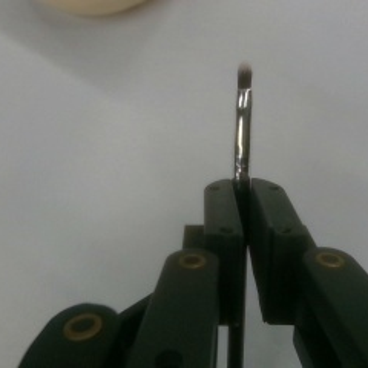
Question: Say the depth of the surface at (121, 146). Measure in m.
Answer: Its depth is about 0.165 metres.

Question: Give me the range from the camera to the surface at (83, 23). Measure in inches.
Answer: I'd say 7.0 inches.

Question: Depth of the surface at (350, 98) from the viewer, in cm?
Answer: The surface at (350, 98) sits about 15.6 centimetres away.

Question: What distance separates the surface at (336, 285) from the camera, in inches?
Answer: The surface at (336, 285) sits about 2.4 inches away.

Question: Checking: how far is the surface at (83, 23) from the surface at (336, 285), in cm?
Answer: Roughly 17.6 centimetres.

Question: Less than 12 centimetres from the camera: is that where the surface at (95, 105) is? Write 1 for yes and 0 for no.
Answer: 0

